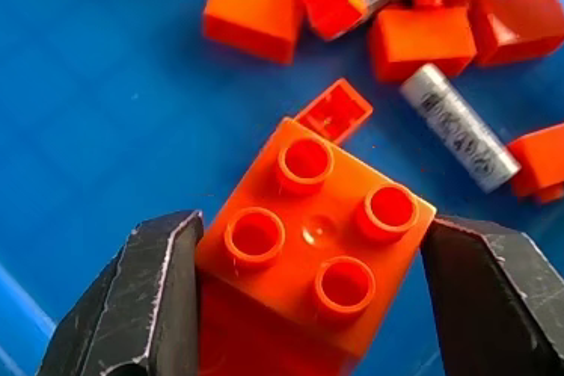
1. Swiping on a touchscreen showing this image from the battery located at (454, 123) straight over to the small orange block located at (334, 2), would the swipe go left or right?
left
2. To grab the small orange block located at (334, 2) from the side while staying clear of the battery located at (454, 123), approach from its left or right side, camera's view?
left
